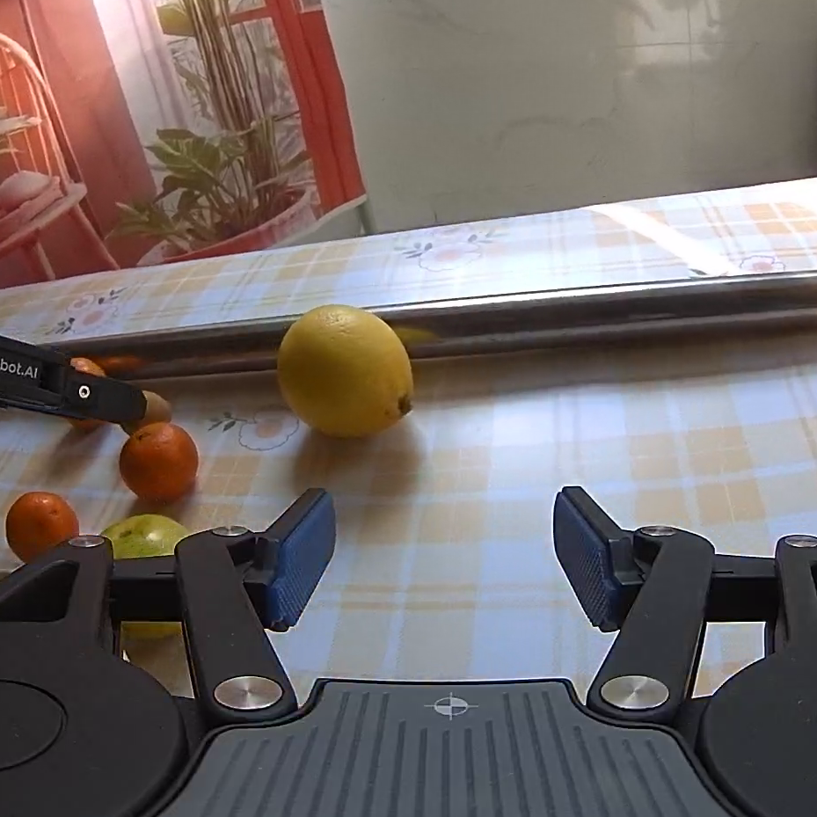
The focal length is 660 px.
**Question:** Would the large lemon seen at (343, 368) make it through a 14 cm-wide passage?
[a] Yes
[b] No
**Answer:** [a]

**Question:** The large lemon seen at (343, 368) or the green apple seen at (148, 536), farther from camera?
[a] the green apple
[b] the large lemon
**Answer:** [b]

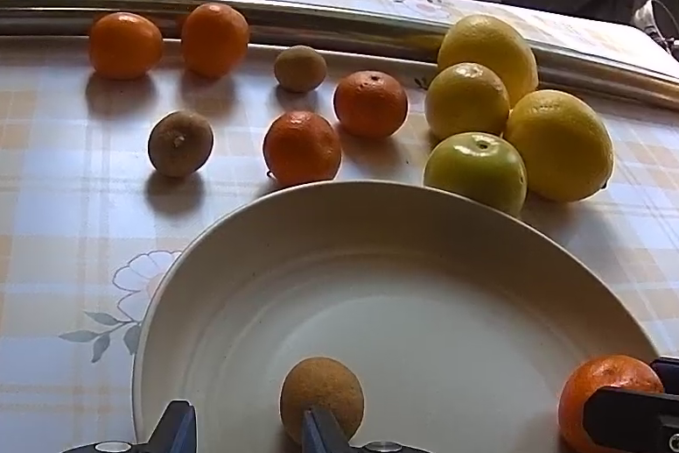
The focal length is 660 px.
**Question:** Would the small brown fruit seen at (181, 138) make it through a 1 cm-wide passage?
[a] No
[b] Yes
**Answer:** [a]

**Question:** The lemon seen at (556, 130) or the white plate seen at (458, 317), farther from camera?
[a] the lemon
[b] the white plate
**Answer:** [a]

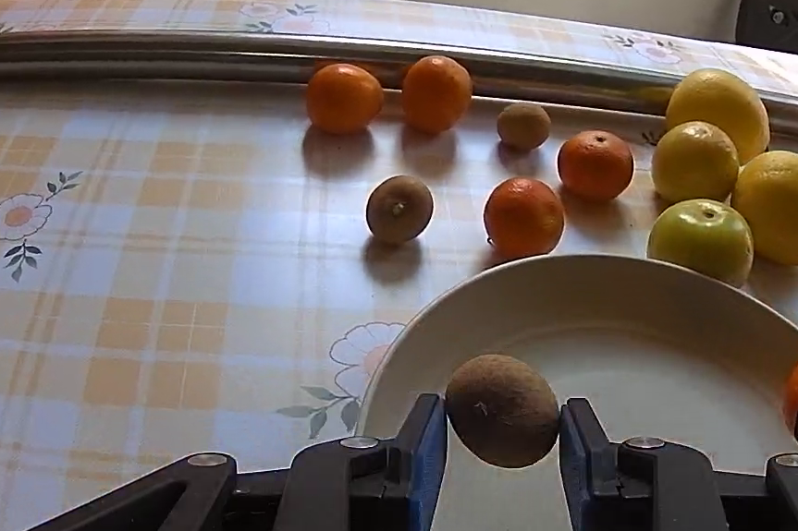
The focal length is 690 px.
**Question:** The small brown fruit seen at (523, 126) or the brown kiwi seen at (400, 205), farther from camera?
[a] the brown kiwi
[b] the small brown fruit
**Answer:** [b]

